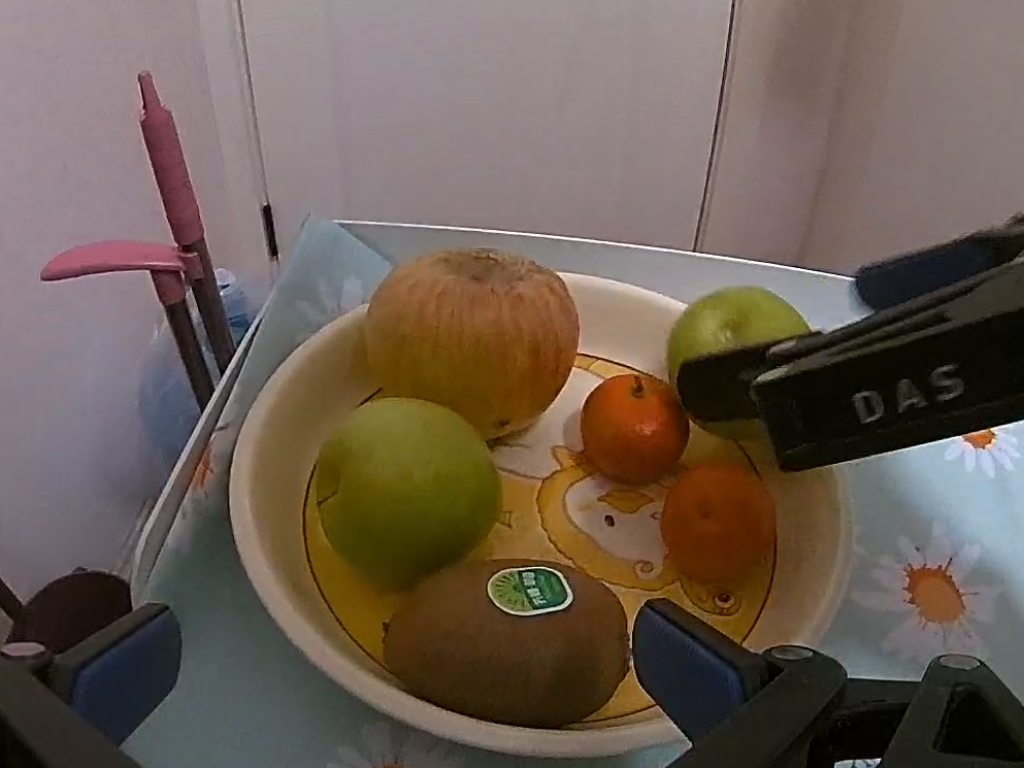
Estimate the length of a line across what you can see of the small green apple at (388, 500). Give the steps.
Real span ≈ 5.4 cm
Endpoints: (335, 550), (471, 426)
Span in the image = √((471 - 335)² + (550 - 426)²) = 184 px
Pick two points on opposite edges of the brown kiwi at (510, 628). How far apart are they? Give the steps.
Real span ≈ 4.2 cm
Endpoints: (495, 720), (521, 561)
Span in the image = √((521 - 495)² + (720 - 561)²) = 161 px
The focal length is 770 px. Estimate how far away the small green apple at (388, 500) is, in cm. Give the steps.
Distance from the camera = focal length × real span / span in the image = 770 × 5.4 / 184 = 22.6 cm
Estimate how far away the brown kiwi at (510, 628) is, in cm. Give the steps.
Distance from the camera = focal length × real span / span in the image = 770 × 4.2 / 161 = 20.1 cm
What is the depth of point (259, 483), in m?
0.239
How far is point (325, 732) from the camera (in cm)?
21.1
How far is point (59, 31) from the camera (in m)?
0.758
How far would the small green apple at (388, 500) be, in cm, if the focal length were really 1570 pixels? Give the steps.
Distance from the camera = focal length × real span / span in the image = 1570 × 5.4 / 184 = 46.1 cm
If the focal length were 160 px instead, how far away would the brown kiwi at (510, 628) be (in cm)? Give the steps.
Distance from the camera = focal length × real span / span in the image = 160 × 4.2 / 161 = 4.2 cm
